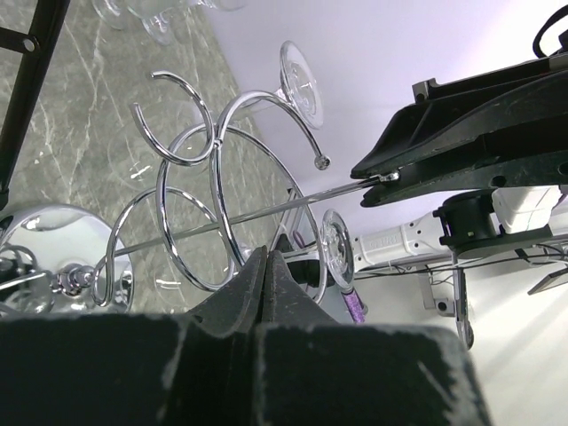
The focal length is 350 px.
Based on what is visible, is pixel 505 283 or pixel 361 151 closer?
pixel 361 151

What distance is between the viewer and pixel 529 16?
644mm

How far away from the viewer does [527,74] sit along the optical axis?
203 millimetres

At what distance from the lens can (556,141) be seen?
0.190 meters

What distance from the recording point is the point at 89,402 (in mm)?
29

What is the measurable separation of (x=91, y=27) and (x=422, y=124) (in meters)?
0.425

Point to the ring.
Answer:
(219, 189)

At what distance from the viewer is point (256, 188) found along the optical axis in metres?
0.745

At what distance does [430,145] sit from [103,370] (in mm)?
199

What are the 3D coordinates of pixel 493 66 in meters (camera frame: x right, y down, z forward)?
(0.427, -0.302, 0.696)

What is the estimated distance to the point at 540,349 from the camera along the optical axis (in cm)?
123.3

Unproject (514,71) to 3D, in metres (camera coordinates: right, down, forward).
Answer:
(0.140, -0.087, 0.208)

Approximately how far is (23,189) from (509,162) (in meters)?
0.380

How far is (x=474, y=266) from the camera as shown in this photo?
107.6cm

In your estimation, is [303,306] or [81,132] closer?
[303,306]

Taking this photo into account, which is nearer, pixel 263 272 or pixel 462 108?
pixel 263 272

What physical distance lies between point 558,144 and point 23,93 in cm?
31.5

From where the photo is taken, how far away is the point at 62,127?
359mm
